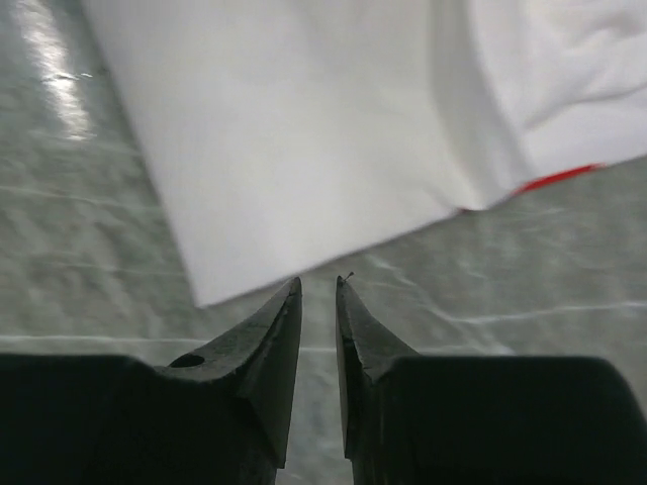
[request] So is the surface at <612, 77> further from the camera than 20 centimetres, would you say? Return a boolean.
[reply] True
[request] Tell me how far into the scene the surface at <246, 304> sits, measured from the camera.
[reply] 23.4 centimetres.
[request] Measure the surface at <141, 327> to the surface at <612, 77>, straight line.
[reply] 32.8 centimetres.
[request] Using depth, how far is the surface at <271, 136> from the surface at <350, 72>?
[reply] 5.7 centimetres.
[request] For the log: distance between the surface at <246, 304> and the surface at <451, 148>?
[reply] 15.7 centimetres.
